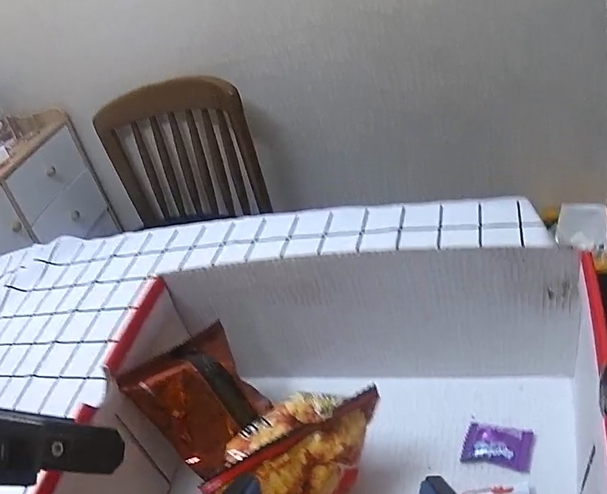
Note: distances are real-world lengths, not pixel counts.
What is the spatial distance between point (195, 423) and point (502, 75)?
101.9cm

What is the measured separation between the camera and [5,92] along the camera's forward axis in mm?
1297

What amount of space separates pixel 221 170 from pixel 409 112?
442mm

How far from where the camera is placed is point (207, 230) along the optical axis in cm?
61.7

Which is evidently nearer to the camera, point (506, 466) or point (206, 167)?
point (506, 466)

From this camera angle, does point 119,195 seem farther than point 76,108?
Yes

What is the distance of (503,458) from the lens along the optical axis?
290 mm

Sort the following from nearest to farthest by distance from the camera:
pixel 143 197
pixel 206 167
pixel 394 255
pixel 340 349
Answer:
pixel 394 255
pixel 340 349
pixel 206 167
pixel 143 197

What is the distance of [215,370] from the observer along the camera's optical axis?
324 millimetres

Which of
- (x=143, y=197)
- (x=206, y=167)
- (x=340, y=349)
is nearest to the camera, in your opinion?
(x=340, y=349)

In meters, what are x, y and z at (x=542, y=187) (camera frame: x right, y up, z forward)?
(0.552, 0.158, 1.205)

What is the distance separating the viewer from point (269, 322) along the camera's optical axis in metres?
0.37

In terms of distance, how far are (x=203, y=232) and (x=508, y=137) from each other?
2.663ft

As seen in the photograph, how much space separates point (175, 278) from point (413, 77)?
910 mm

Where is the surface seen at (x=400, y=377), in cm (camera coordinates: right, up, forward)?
(6.6, -8.9, 36.8)

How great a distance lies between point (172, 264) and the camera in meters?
0.58

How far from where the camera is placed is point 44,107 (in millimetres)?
1312

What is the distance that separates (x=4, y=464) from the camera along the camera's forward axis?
0.12 m

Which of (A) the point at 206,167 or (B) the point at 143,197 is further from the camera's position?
(B) the point at 143,197

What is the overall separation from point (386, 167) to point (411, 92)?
197mm

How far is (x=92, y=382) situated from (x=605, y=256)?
3.399ft

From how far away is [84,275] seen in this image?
623 mm

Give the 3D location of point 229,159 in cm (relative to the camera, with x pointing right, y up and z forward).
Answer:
(-16.5, 19.9, 122.8)
